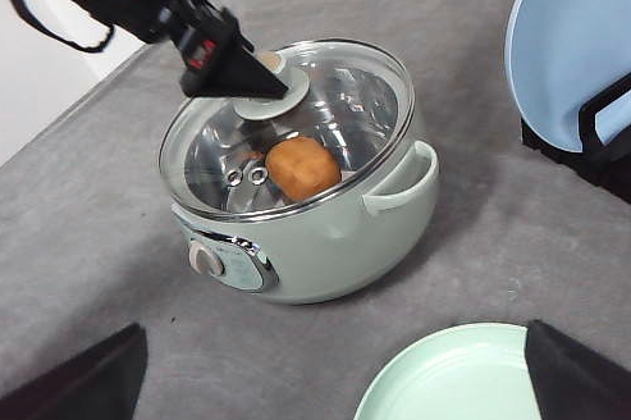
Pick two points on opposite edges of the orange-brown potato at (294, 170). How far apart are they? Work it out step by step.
True size ≈ 6.1 cm
Endpoints: (273, 181), (329, 153)
Size in pixels = sqrt((329 - 273)^2 + (181 - 153)^2) = 63 px
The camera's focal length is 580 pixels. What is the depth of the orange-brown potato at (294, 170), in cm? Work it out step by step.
Depth = focal length * true size / size in pixels = 580 * 6.1 / 63 = 56.2 cm
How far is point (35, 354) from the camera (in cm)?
60.0
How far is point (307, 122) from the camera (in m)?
0.579
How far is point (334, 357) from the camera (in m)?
0.498
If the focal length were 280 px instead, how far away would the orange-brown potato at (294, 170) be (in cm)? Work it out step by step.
Depth = focal length * true size / size in pixels = 280 * 6.1 / 63 = 27.1 cm
